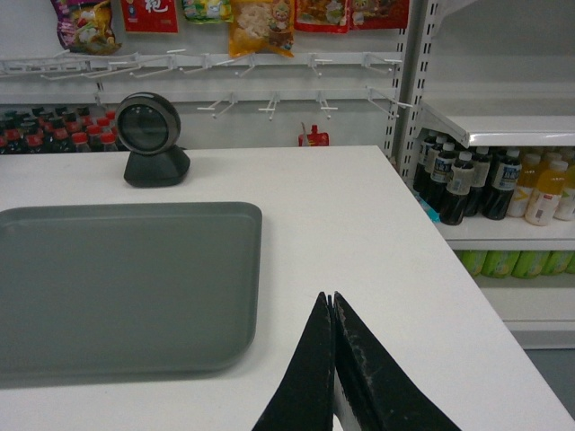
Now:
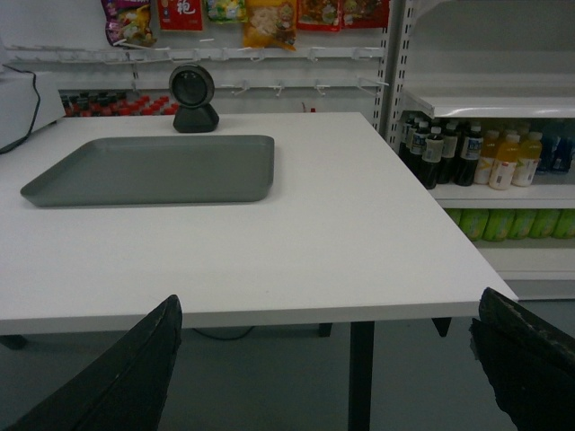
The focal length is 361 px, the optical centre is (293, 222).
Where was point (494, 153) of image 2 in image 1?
[534, 181]
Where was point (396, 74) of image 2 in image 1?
[414, 83]
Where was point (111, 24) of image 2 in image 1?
[64, 25]
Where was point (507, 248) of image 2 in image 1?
[541, 287]
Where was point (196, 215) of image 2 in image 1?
[114, 419]
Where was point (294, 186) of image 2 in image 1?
[292, 320]
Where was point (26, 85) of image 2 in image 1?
out of view
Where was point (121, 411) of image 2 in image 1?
on the gripper
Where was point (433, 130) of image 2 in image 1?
[462, 156]
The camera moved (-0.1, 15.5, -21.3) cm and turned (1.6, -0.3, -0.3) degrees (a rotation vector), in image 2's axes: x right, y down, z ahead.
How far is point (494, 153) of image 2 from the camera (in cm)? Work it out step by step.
In image 1: (534, 181)
Lens distortion: small
Corrected for the turn = (534, 181) rotated by (-1.6, 0.3, 0.3) degrees = (536, 192)
Parallax in x = 536 - 494 = 42 px
Pixels from centre = 536 - 293 = 243 px
Depth = (focal length * move right - pixels from centre * move ahead) / parallax = (361 * (-0.1) - 243 * (-21.3)) / 42 = (-36.1 - (-5175.9)) / 42 = 5139.8 / 42 = 122.4 cm
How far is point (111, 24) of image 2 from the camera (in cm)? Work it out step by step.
In image 1: (64, 25)
Lens distortion: small
Corrected for the turn = (64, 25) rotated by (-1.6, 0.3, 0.3) degrees = (71, 37)
Parallax in x = 71 - 111 = -40 px
Pixels from centre = 71 - 293 = -222 px
Depth = (focal length * move right - pixels from centre * move ahead) / parallax = (361 * (-0.1) - (-222) * (-21.3)) / (-40) = (-36.1 - 4728.6) / (-40) = -4764.7 / (-40) = 119.1 cm
